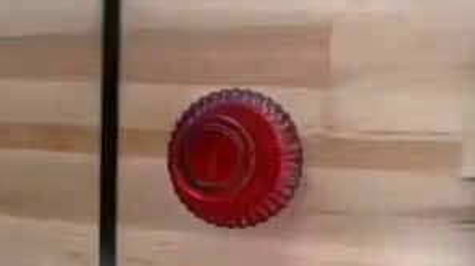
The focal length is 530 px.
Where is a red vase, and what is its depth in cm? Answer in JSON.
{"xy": [235, 158], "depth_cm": 19.9}
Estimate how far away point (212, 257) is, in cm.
31.6
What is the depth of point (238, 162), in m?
0.198
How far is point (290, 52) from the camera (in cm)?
29.8
